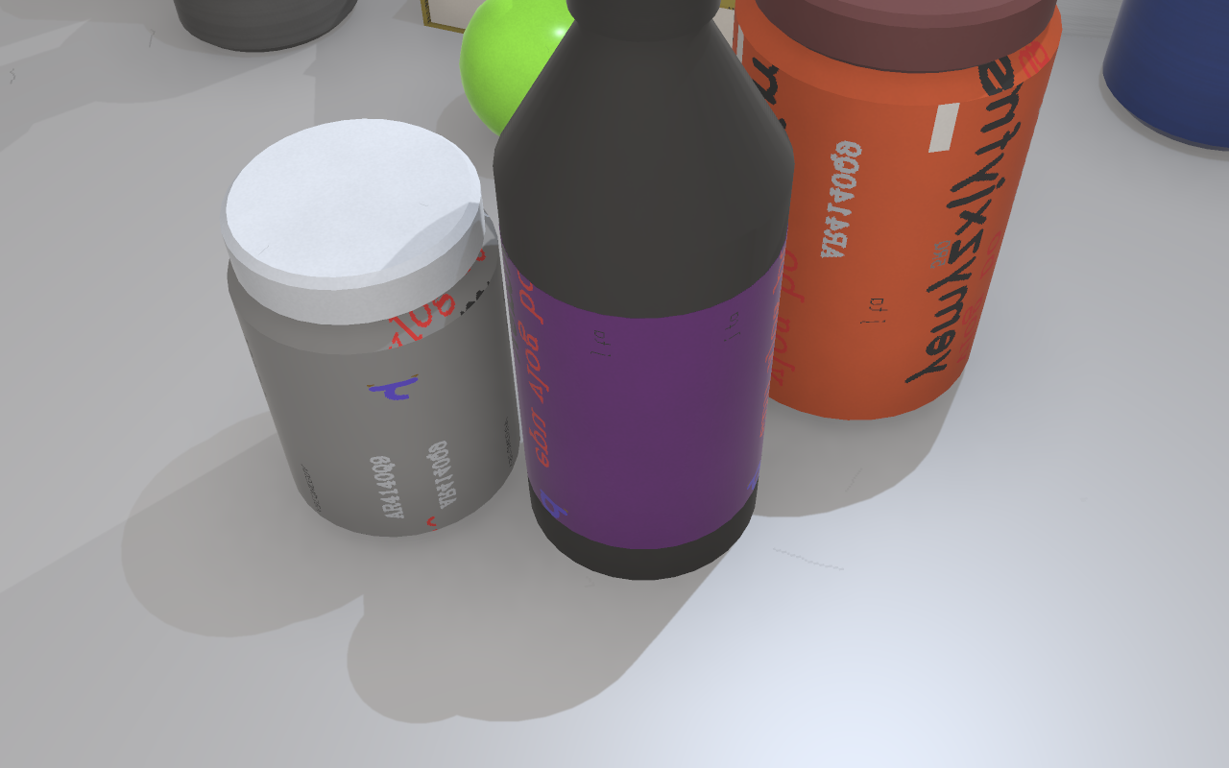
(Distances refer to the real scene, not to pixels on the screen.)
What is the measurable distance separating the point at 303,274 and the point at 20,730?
141 mm

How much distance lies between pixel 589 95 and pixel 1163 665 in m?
0.207

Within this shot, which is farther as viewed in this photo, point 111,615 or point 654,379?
point 111,615

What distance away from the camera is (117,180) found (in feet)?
1.494

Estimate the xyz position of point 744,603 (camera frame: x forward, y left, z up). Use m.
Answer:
(0.334, -0.035, -0.058)

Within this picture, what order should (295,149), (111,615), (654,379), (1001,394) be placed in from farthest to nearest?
(1001,394)
(111,615)
(295,149)
(654,379)

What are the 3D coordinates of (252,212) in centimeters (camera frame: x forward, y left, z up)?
(29.0, 8.4, 4.0)

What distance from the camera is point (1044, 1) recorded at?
11.04 inches

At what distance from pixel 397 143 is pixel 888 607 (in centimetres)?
17.4

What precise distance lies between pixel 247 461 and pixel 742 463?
149mm

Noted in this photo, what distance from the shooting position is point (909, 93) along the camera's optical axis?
0.284m

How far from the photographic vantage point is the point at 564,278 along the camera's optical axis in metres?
0.261

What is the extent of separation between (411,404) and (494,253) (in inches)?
1.66

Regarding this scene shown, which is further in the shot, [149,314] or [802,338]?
[149,314]

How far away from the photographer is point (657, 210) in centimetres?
24.8

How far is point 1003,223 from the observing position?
1.091 feet

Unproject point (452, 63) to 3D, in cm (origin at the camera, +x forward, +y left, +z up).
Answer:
(50.0, 6.4, 12.8)

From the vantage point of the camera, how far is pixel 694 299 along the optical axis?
26.1cm

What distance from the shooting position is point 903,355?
1.141 feet

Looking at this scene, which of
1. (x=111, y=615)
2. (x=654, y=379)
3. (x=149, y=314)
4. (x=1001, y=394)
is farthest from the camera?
(x=149, y=314)

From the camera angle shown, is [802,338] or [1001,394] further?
[1001,394]

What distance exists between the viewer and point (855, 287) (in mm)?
328

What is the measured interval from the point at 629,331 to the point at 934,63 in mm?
92
